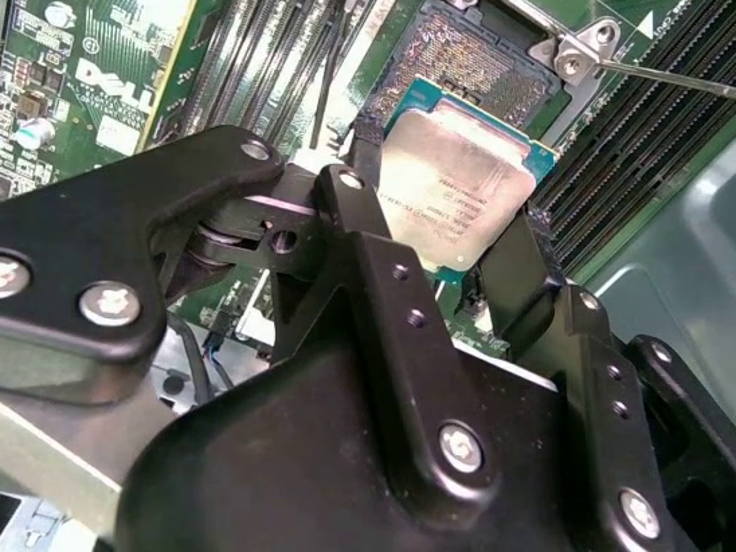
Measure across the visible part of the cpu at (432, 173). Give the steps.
Physical span ≈ 4.3 cm
Endpoints: (381, 142), (511, 221)
Span in pixels = √((511 - 381)² + (221 - 142)²) = 152 px
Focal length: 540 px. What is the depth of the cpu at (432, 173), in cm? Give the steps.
Distance = focal length · physical span / span in pixels = 540 · 4.3 / 152 = 15.3 cm
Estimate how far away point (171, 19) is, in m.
0.165
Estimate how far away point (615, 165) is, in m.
0.185
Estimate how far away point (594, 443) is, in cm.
7.5
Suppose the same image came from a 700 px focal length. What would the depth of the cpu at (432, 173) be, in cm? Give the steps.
Distance = focal length · physical span / span in pixels = 700 · 4.3 / 152 = 19.8 cm
